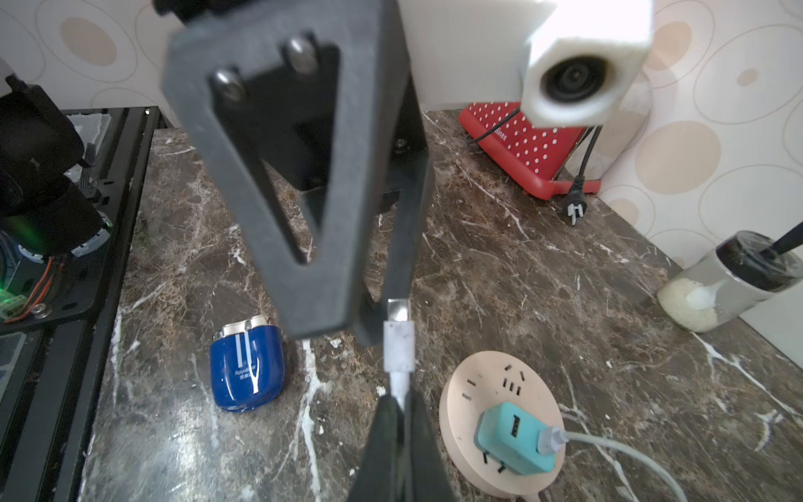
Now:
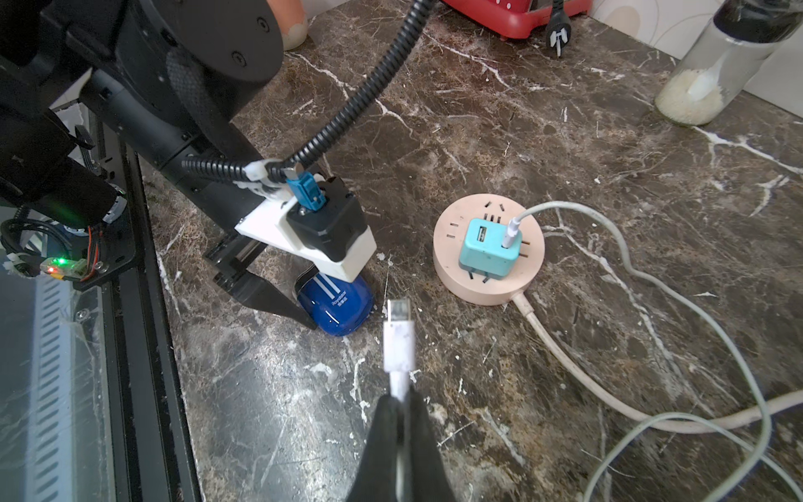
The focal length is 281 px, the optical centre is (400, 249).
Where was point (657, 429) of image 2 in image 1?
out of view
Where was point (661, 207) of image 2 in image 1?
[670, 414]
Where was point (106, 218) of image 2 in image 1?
[75, 251]
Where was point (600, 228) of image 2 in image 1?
[613, 422]
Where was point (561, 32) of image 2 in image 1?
[578, 206]
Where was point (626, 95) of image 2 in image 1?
[631, 281]
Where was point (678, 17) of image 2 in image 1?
[671, 225]
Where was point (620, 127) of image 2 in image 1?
[628, 312]
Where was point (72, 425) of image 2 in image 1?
out of view
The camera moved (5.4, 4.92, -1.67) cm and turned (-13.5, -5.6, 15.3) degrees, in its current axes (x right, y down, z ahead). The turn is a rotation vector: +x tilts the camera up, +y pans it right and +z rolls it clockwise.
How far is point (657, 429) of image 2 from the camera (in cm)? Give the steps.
In image 1: out of view, so can't triangulate
Depth ≈ 21.0 cm
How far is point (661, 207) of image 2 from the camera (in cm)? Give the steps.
In image 1: (670, 414)
Lens distortion: small, but non-square pixels can throw off triangulation
Depth ≈ 29.1 cm
